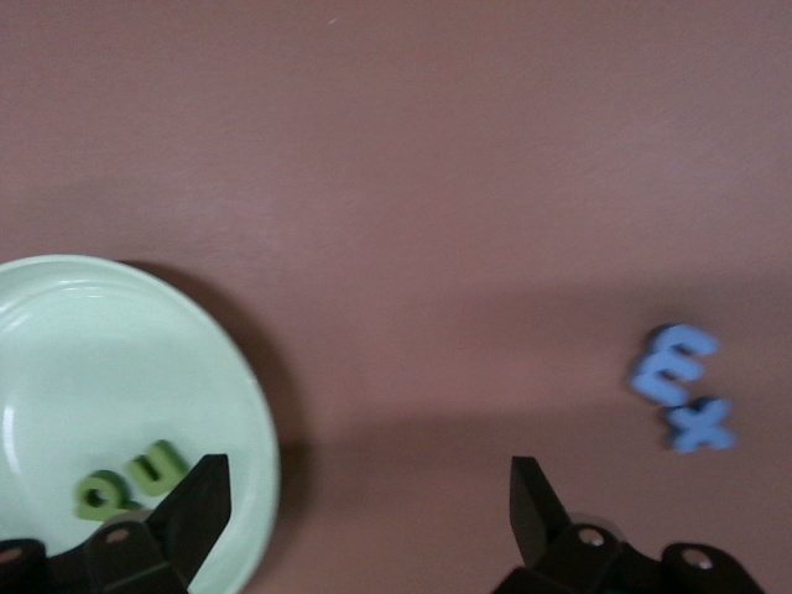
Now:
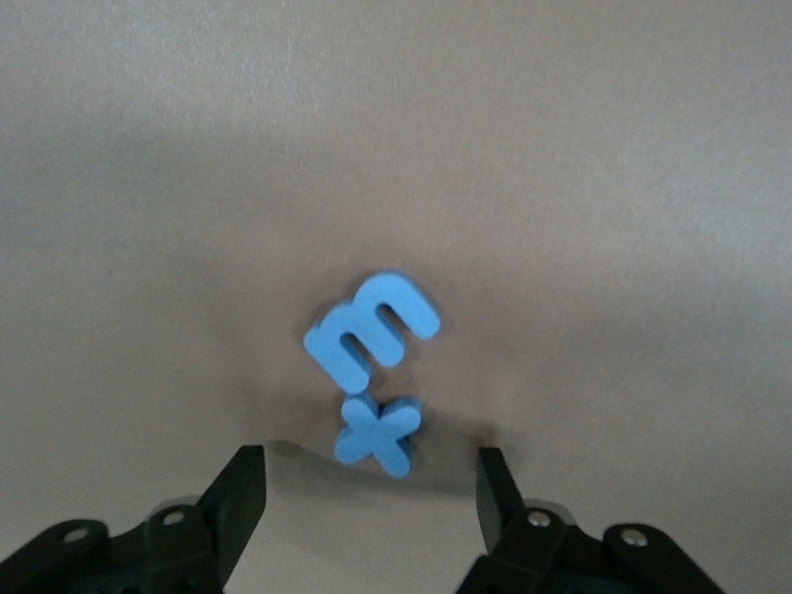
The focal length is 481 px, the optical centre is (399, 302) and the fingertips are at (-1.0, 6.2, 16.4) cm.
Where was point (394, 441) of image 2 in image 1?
[716, 425]
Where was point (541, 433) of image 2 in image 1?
out of view
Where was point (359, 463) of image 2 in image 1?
[694, 448]
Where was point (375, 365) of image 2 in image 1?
[684, 383]
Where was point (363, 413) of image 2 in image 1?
[685, 417]
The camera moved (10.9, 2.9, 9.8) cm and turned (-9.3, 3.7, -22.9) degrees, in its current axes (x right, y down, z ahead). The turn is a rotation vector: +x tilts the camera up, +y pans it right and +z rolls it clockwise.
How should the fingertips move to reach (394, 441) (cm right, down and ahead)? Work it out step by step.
In image 1: (716, 425)
Lens distortion: small
With the camera's turn undone = (716, 425) rotated by (9.3, -3.7, 22.9) degrees = (610, 441)
Shift in x = 610 − 394 = 216 px
Pixels from centre = 610 − 399 = 211 px
Depth = (focal length × move right − pixels from centre × move ahead) ÷ shift = (481 × 10.9 − 211 × 9.8) ÷ 216 = (5242.9 − 2067.8) ÷ 216 = 3175.1 ÷ 216 = 14.7 cm
Right of the camera = (x − centre x) × depth ÷ focal length = (394 − 399) × 14.7 ÷ 481 = -0.2 cm
Down from the camera = (y − centre y) × depth ÷ focal length = (441 − 302) × 14.7 ÷ 481 = 4.2 cm
From the fingertips = (right, down, depth) − fingertips = (-0.2, 4.2, 14.7) − (-1.0, 6.2, 16.4) = (0.8, -2.0, -1.7) cm
If I closed now, would that point be between the fingertips? no
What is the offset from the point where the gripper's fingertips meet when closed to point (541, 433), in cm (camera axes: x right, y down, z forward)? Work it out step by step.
In image 1: out of view, so can't triangulate
Estimated depth ≈ 14.9 cm
Right of the camera = (x − centre x) × depth ÷ focal length = (541 − 399) × 14.9 ÷ 481 = 4.4 cm
Down from the camera = (y − centre y) × depth ÷ focal length = (433 − 302) × 14.9 ÷ 481 = 4.1 cm
From the fingertips = (right, down, depth) − fingertips = (4.4, 4.1, 14.9) − (-1.0, 6.2, 16.4) = (5.4, -2.1, -1.5) cm
If I closed now, would that point be between the fingertips? no
